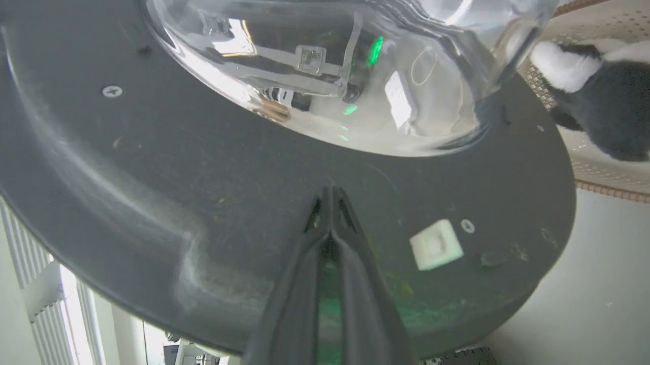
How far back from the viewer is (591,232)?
391 mm

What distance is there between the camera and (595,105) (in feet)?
0.974

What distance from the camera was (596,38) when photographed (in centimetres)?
32.7

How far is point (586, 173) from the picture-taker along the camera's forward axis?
1.310 feet

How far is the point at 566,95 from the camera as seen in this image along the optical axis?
326mm

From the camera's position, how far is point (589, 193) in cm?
39.8

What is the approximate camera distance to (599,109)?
0.294m

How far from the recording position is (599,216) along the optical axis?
15.03 inches

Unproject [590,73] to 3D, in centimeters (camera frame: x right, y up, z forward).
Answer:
(33.7, 13.4, 29.6)

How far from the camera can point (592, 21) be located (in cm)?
31.6
